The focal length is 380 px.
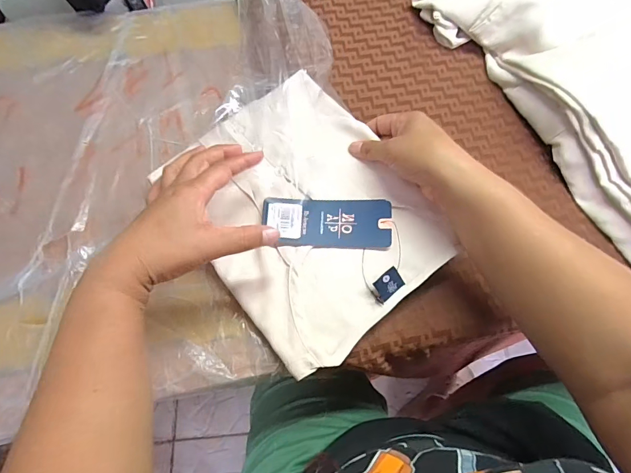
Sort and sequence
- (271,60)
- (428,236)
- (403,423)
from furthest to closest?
1. (271,60)
2. (403,423)
3. (428,236)

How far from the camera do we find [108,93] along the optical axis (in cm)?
46.7

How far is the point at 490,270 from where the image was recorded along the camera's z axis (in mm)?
312

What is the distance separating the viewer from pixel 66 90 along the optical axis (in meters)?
0.47

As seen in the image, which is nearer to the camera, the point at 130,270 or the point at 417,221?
the point at 130,270

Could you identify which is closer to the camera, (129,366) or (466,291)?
(129,366)

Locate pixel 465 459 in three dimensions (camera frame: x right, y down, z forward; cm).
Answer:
(11.6, 17.1, 28.6)

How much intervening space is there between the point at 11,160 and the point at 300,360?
1.289ft

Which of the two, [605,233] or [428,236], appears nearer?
[428,236]

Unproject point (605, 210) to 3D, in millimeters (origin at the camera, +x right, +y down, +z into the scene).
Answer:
(309, -28, 402)

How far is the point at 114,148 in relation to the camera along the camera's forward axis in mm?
442

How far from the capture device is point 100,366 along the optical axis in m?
0.24

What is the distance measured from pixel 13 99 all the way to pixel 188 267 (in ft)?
1.22

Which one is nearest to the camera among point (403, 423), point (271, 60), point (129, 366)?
point (129, 366)

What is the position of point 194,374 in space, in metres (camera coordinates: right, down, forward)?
(-0.108, 0.123, 0.341)

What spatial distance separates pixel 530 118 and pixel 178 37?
449 mm

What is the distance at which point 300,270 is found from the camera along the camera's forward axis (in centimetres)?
35.6

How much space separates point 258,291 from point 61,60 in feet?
1.29

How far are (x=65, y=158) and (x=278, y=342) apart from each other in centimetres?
31.9

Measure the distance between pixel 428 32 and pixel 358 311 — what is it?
0.40 metres

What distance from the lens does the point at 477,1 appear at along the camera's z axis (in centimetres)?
46.9

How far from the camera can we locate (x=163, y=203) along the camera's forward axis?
0.28 metres

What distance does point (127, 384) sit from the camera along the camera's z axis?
248mm
